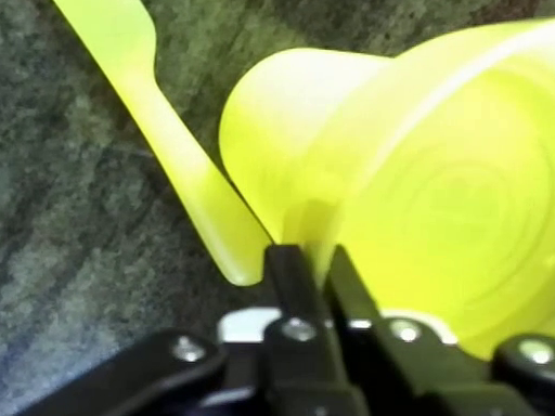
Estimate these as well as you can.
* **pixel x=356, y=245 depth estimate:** 214 mm
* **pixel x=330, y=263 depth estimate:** 160 mm
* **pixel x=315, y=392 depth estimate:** 104 mm
